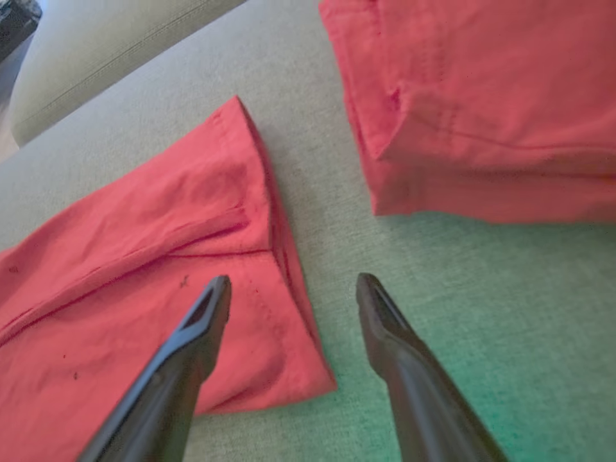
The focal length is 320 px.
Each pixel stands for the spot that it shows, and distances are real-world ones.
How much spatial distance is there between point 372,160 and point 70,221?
0.178 m

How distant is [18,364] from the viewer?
14.8 cm

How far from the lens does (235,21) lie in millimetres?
260

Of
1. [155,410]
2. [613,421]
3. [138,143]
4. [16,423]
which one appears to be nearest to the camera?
[155,410]

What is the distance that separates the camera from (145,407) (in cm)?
5.8

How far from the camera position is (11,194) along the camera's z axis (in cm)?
26.6

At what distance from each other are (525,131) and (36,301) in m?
0.229

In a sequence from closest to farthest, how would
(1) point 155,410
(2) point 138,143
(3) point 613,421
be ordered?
(1) point 155,410 < (3) point 613,421 < (2) point 138,143

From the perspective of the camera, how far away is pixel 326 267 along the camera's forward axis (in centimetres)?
13.3

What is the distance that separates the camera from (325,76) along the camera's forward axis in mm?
182

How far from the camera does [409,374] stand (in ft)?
0.223

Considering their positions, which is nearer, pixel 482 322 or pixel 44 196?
pixel 482 322

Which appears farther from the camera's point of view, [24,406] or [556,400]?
[24,406]

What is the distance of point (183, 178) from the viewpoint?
6.10 inches

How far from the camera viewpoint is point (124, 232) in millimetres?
159

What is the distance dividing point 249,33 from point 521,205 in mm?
222

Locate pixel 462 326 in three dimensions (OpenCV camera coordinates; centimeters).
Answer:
(5.4, 3.3, 11.0)

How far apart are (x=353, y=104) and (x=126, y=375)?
0.482 ft

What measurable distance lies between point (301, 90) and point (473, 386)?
0.164m

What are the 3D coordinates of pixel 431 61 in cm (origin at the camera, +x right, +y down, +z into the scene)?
(3.7, -5.2, 10.2)

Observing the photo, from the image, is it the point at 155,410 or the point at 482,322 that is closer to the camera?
the point at 155,410

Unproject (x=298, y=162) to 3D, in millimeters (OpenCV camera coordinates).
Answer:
(-5, -34, 162)

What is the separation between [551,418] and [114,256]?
7.35 inches
